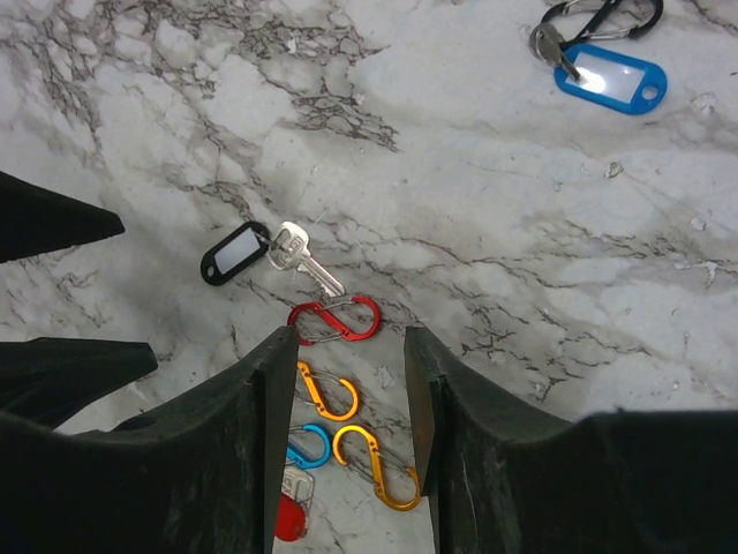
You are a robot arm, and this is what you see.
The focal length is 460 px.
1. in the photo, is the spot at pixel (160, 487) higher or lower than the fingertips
lower
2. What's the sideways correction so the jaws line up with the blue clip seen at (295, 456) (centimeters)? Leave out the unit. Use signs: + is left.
3.2
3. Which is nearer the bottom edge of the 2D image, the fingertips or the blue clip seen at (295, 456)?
the blue clip seen at (295, 456)
